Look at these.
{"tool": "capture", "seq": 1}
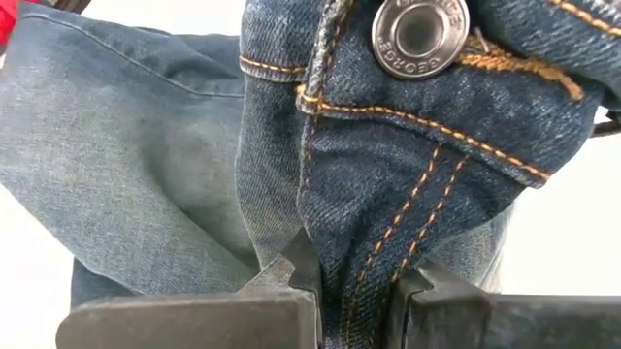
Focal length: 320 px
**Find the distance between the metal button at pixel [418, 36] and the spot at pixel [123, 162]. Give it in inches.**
8.3 inches

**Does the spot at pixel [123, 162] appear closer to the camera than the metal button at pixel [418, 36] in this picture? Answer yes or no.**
no

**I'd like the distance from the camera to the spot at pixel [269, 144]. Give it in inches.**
3.5 inches

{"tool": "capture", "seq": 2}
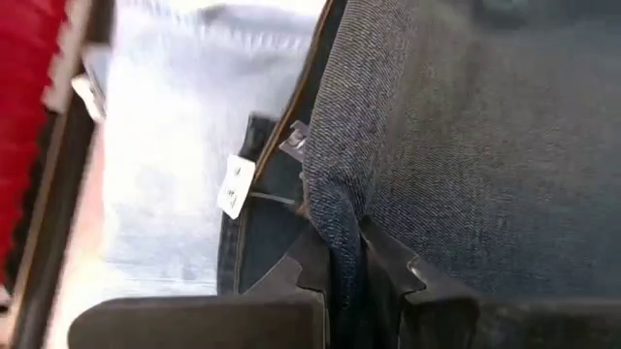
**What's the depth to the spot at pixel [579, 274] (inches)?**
6.6 inches

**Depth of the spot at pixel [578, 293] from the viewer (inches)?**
6.5 inches

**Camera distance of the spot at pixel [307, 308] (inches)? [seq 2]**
1.4 inches

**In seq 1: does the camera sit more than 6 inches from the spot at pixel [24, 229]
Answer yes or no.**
yes

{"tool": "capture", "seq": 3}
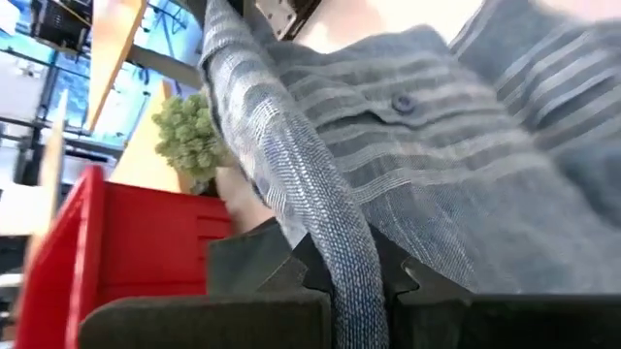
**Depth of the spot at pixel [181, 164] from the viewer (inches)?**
19.0 inches

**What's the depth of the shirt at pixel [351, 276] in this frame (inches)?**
2.7 inches

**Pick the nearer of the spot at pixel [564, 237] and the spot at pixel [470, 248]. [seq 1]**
the spot at pixel [470, 248]

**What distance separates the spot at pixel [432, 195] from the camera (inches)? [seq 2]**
6.2 inches

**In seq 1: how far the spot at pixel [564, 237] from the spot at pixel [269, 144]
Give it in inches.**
13.7 inches

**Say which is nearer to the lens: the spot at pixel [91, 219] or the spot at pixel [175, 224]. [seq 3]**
the spot at pixel [91, 219]

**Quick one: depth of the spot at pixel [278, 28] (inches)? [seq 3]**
19.9 inches

